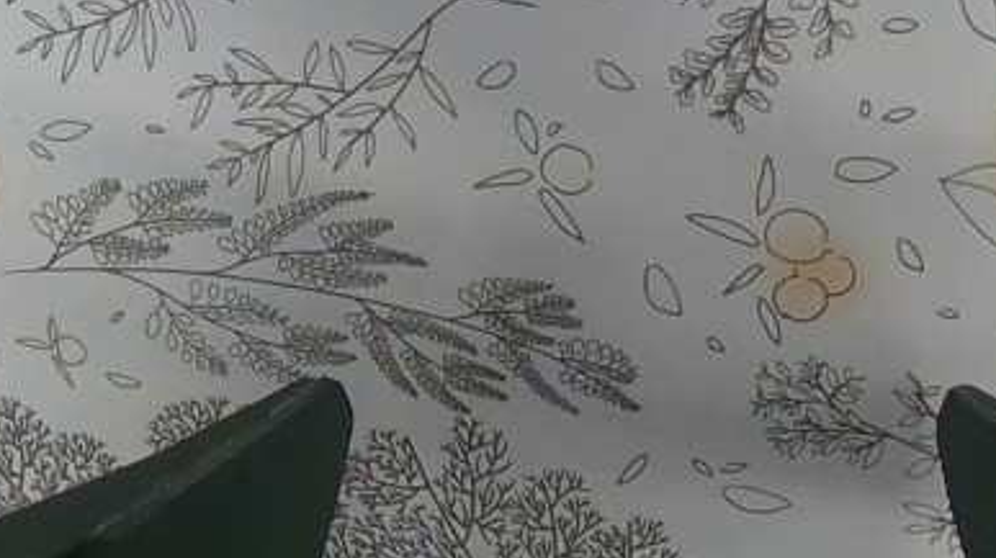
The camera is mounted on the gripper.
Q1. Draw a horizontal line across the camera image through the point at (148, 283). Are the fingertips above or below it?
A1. In the camera image, the fingertips are below the point at (148, 283).

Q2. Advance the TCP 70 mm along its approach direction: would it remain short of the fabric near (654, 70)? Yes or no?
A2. No

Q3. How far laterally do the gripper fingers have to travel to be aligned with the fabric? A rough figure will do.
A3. Something like 3 mm to the right.

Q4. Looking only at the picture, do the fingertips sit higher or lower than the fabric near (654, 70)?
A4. The fingertips are lower in the picture.

